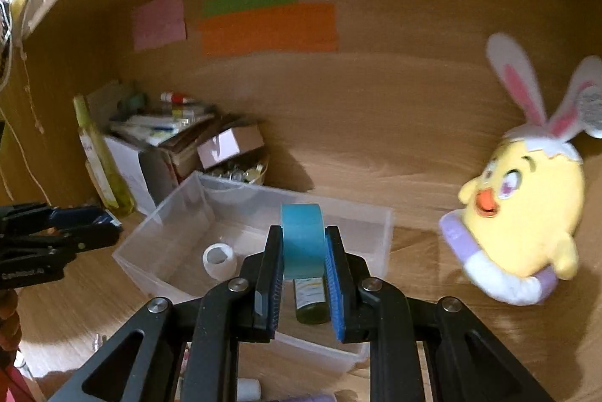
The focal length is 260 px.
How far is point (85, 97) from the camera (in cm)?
35.6
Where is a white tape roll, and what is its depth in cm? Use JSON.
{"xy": [219, 261], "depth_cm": 28.1}
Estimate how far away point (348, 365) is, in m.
0.167
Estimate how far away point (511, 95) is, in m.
0.217
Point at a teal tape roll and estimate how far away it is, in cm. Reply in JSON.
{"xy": [304, 245], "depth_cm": 11.1}
